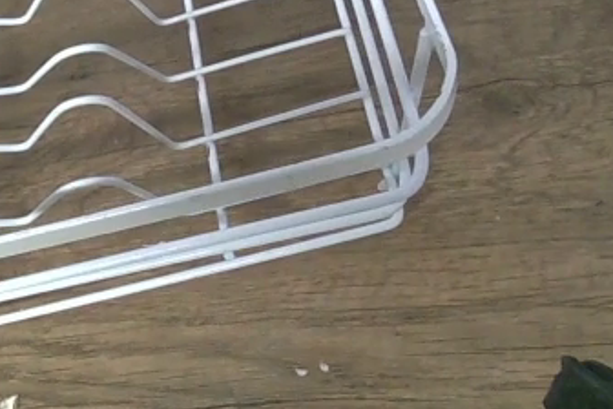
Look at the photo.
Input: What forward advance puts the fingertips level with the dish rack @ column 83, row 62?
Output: 0.257 meters
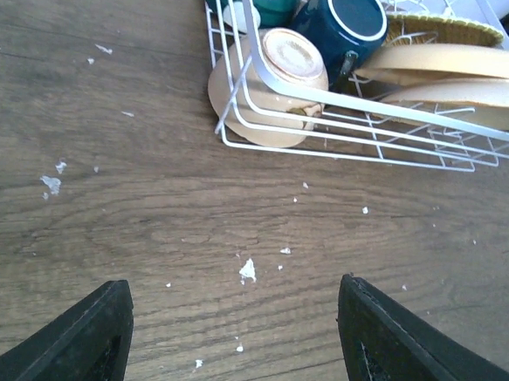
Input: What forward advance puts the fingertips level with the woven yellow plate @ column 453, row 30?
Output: 0.308 meters
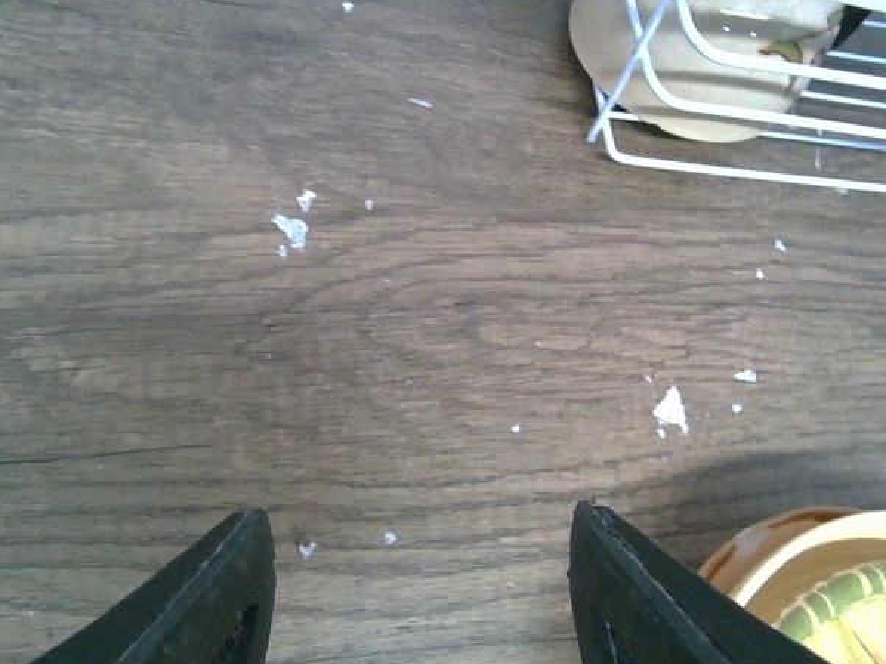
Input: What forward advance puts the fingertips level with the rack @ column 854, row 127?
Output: 0.224 meters
